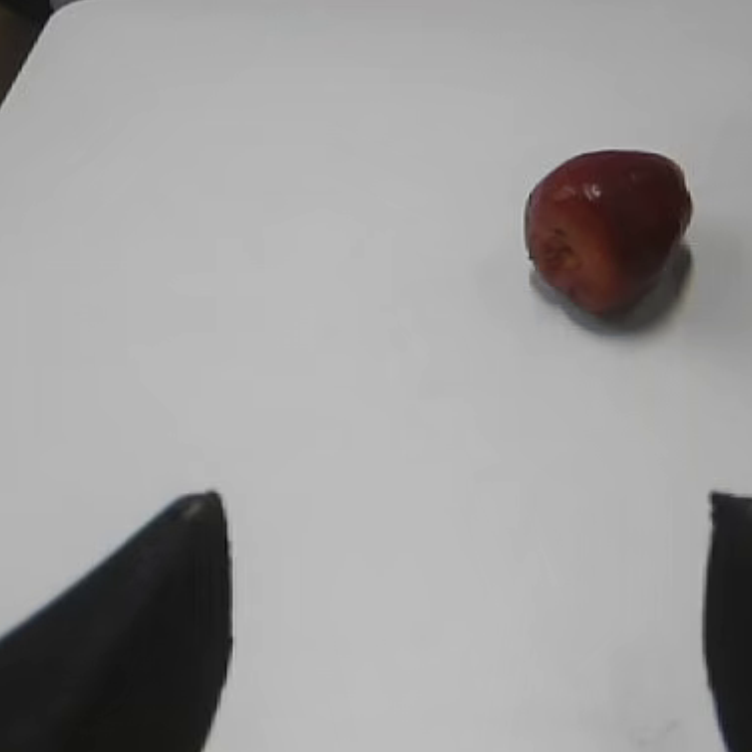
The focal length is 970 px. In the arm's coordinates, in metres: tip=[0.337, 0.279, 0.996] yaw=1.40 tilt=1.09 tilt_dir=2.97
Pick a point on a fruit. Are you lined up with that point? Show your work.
Fruit: at (605, 219)
Where the gripper would land if lowered straight down: below the picture
Error right in the picture ≈ 0.063 m
Error up in the picture ≈ 0.256 m
Picture right, in the arm's axes = (cos(yaw), sin(yaw)) = (cos(1.40), sin(1.40)) = (0.170, 0.985)
Picture up, in the arm's axes = (-sin(yaw), cos(yaw)) = (-0.985, 0.170)
Move = error right × picture right + error up × picture up = 0.063 × (0.170, 0.985) + 0.256 × (-0.985, 0.170) = (-0.241, 0.106) m
Target = tip + move = (0.337, 0.279) + (-0.241, 0.106) = (0.096, 0.385) m
Distance to move = √((-0.241)² + 0.106²) = 0.263 m
Lined up (within 0.02 m)? 0.263 ≥ 0.02, so no
